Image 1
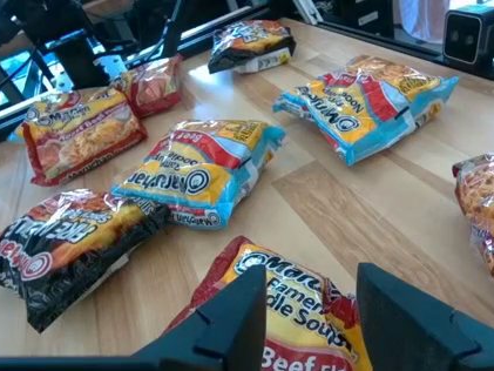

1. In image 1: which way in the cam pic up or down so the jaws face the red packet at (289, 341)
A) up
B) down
B)
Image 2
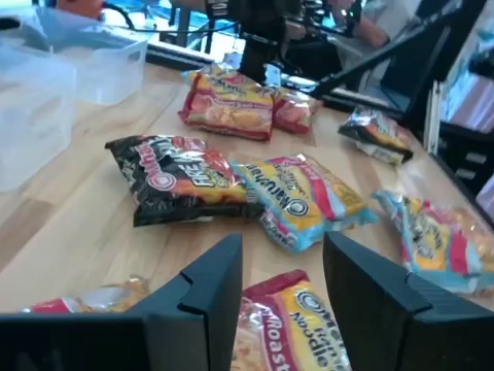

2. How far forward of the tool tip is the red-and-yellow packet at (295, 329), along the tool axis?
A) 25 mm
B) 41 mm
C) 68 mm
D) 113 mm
C)
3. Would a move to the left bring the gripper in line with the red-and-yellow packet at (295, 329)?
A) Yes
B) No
B)
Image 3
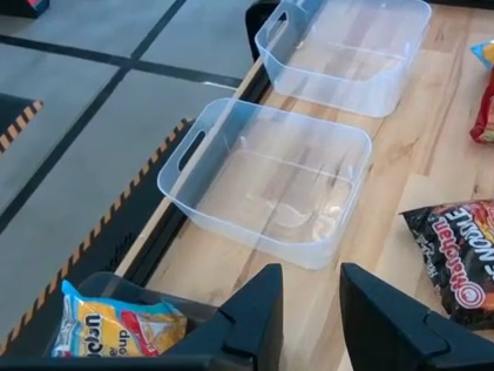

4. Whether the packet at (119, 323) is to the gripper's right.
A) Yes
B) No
B)
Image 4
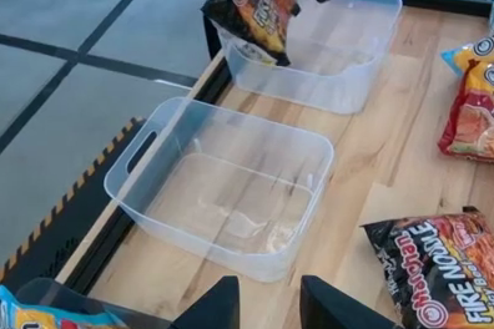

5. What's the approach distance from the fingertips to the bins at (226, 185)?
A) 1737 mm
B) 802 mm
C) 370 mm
C)
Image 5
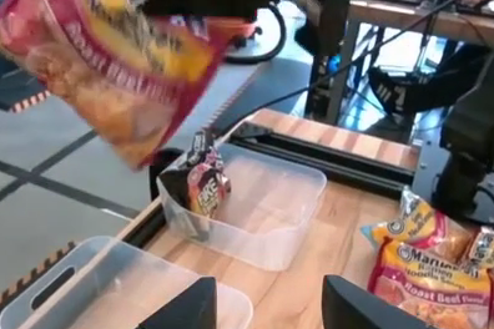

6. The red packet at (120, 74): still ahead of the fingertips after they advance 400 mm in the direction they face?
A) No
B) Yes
A)
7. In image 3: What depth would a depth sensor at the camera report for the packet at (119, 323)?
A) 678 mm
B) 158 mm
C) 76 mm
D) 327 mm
D)
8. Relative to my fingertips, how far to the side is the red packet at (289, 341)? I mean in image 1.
3 mm to the left
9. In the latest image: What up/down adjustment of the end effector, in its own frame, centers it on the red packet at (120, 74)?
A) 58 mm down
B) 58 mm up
B)
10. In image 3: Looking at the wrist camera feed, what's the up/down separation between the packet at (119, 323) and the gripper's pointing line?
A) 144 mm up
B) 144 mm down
B)
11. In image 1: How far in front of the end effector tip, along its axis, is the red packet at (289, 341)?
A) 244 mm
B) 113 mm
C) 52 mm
C)
